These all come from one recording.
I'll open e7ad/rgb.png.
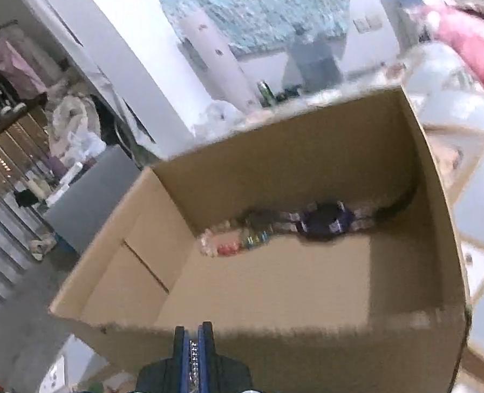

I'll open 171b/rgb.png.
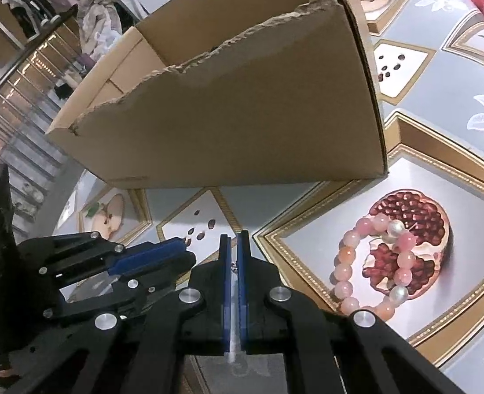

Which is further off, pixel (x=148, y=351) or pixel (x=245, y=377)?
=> pixel (x=245, y=377)
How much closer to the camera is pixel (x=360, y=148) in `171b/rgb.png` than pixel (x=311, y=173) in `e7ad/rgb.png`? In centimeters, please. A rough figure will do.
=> 20 cm
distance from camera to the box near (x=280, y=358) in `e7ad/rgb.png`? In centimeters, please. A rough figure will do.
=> 15 cm
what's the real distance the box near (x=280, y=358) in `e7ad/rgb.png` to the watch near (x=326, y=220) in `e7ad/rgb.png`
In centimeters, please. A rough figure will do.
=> 19 cm
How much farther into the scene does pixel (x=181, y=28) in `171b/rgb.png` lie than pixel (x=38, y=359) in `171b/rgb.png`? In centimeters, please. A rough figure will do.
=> 27 cm
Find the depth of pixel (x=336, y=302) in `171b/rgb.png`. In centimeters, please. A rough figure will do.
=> 13 cm
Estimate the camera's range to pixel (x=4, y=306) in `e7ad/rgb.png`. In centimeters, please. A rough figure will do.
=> 188 cm
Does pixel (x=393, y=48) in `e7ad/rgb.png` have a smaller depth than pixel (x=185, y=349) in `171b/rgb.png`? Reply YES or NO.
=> NO
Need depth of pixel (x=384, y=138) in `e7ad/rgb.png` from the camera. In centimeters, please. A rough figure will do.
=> 28 cm
